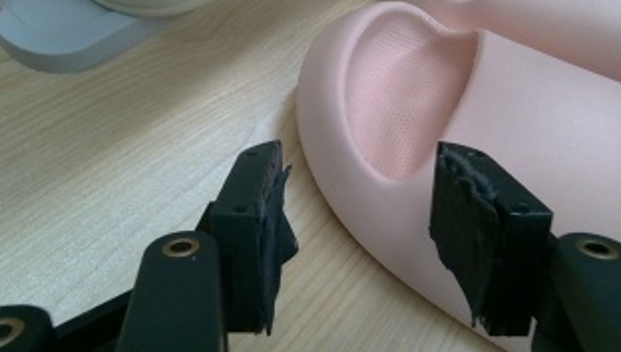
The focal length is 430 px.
As the crow flies, the surface at (225, 233) to the surface at (106, 303) is two centimetres.
The camera is separated from the surface at (106, 303) by seven centimetres.
From the viewpoint of this photo, the surface at (309, 303) is seventeen centimetres away.
